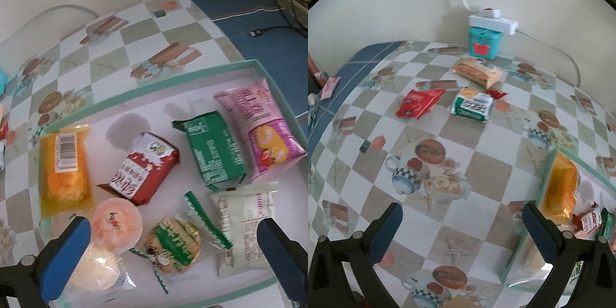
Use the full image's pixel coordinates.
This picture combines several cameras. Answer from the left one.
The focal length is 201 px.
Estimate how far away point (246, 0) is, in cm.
29.9
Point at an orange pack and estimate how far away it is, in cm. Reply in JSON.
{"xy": [65, 171], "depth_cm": 18.2}
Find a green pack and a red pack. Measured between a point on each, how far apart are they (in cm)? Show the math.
Green pack: at (214, 155), depth ~ 17.9 cm
Red pack: at (139, 177), depth ~ 18.2 cm
Offset across the image ~ 7.1 cm
Depth offset = 18.2 - 17.9 = 0.3 cm
Total distance = sqrt(offset across the image**2 + depth offset**2) = sqrt(7.1**2 + 0.3**2) = 7.1 cm
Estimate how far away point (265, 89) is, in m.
0.182
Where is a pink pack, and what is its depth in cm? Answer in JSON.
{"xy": [263, 125], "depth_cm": 16.8}
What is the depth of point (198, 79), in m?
0.223
